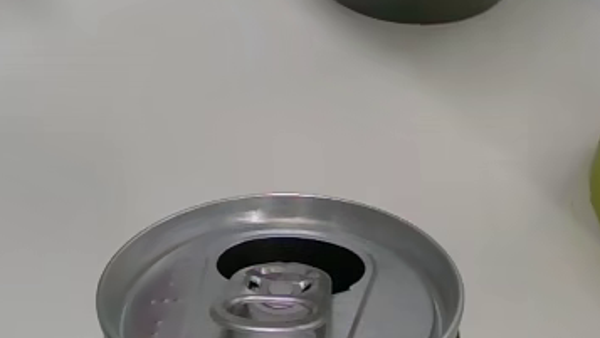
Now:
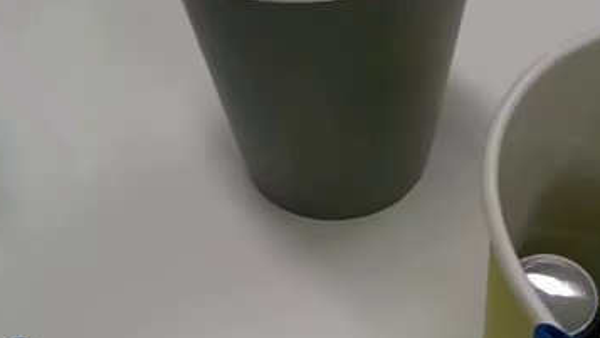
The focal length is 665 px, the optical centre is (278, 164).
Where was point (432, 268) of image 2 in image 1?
[526, 70]
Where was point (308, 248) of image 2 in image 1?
[389, 48]
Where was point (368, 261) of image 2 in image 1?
[456, 61]
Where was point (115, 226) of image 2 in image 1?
[172, 22]
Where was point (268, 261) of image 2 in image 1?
[345, 57]
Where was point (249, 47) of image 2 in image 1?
out of view
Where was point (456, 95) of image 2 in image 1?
out of view
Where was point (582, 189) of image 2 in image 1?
out of view
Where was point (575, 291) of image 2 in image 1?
out of view
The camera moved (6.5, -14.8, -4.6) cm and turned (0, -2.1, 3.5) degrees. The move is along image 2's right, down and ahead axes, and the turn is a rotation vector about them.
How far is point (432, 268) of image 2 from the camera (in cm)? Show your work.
Match in image 1: (526, 70)
Lens distortion: small
Without the rotation = (526, 70) rotated by (0, 2.1, -3.5) degrees = (548, 53)
Shift in y = 53 - 268 = -215 px
Pixels from centre = 53 - 164 = -111 px
Depth = (focal length * move down - pixels from centre * move ahead) / shift = (665 * (-14.8) - (-111) * (-4.6)) / (-215) = (-9842 - 510.6) / (-215) = -10352.6 / (-215) = 48.2 cm
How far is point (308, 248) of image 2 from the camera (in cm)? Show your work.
Match in image 1: (389, 48)
Lens distortion: small
Without the rotation = (389, 48) rotated by (0, 2.1, -3.5) degrees = (407, 40)
Shift in y = 40 - 248 = -208 px
Pixels from centre = 40 - 164 = -124 px
Depth = (focal length * move down - pixels from centre * move ahead) / shift = (665 * (-14.8) - (-124) * (-4.6)) / (-208) = (-9842 - 570.4) / (-208) = -10412.4 / (-208) = 50.1 cm
